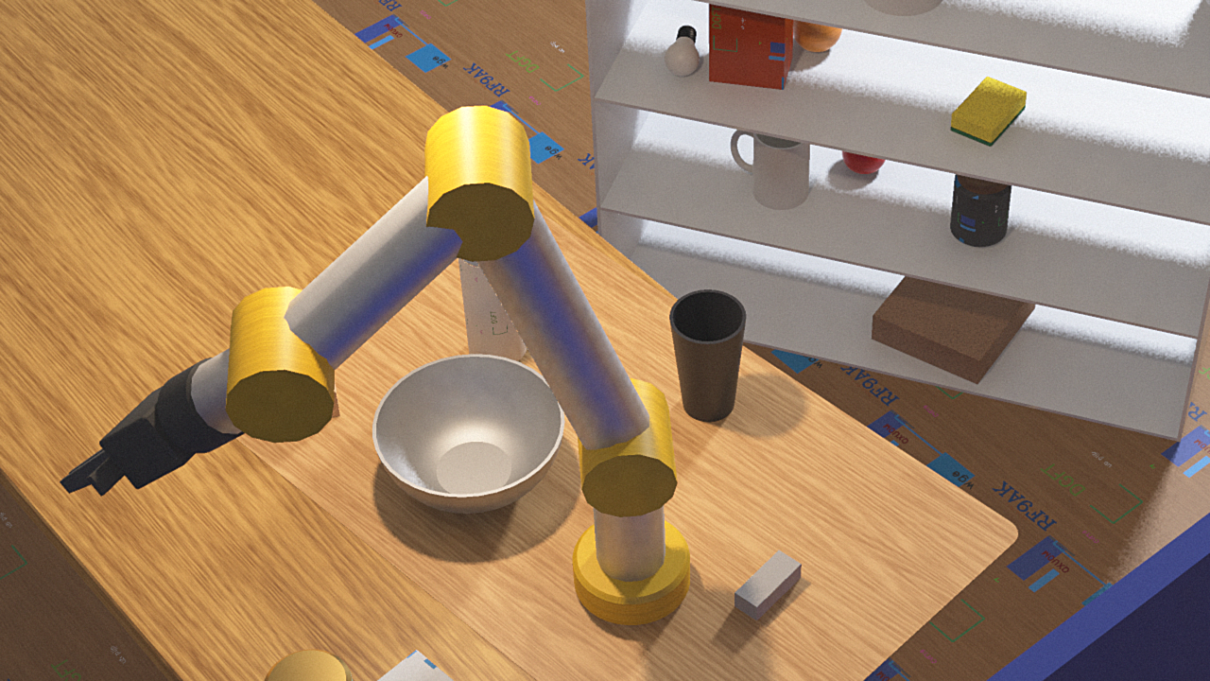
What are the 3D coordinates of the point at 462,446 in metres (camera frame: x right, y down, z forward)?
(-0.124, 0.092, 2.052)

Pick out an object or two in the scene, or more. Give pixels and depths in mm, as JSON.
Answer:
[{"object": "block", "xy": [768, 584], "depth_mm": 1915}]

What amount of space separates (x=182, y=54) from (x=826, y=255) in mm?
988

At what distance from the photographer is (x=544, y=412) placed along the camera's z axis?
6.668 ft

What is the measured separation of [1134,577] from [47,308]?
1196mm

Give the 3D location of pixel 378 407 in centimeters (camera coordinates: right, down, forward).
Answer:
(-19.3, 5.7, 200.8)

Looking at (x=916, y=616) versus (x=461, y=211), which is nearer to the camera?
(x=461, y=211)

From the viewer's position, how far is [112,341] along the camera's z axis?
2.165 m

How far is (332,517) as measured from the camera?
2007 millimetres

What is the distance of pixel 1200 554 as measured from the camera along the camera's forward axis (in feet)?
4.443

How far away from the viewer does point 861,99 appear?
3.017 m

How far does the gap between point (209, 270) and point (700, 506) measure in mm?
548

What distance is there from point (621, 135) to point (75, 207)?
106.2 cm

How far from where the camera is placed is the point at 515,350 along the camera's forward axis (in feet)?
6.919

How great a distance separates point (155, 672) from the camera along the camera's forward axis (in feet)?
9.541

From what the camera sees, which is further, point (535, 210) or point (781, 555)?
point (781, 555)

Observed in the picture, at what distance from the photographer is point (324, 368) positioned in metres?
1.596

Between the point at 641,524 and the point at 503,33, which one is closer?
the point at 641,524
